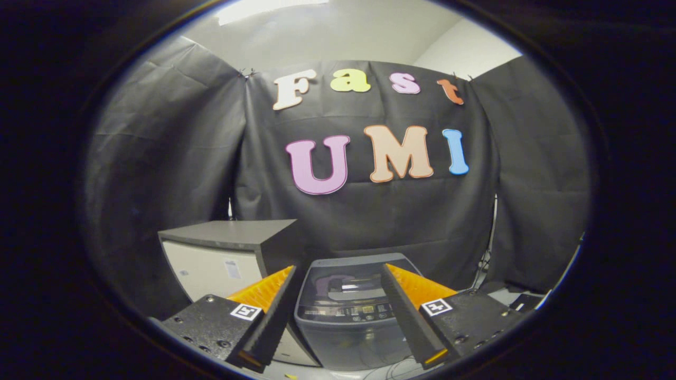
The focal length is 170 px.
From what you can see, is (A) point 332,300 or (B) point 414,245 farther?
(B) point 414,245

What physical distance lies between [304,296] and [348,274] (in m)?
0.170

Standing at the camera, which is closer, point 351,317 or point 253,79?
point 351,317

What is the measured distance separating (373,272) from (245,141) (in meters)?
0.890

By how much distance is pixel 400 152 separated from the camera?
715mm

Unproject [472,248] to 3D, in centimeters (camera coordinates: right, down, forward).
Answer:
(71.8, 32.3, 69.8)

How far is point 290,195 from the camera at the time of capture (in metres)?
0.734

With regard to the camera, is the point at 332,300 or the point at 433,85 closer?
the point at 332,300

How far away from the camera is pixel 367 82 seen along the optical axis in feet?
2.424

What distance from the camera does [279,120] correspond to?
0.748 meters

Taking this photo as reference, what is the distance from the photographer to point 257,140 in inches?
29.28

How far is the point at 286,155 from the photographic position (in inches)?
29.22

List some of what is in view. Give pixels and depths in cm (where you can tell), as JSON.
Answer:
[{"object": "cabinet", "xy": [222, 258]}, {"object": "washing machine", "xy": [346, 322], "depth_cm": 28.1}]

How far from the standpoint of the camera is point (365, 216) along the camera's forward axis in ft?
2.374

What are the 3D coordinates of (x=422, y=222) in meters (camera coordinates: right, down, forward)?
(0.366, 0.131, 0.714)

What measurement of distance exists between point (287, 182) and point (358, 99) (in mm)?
587

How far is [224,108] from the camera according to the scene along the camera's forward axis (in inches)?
26.89

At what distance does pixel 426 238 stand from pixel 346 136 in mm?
648
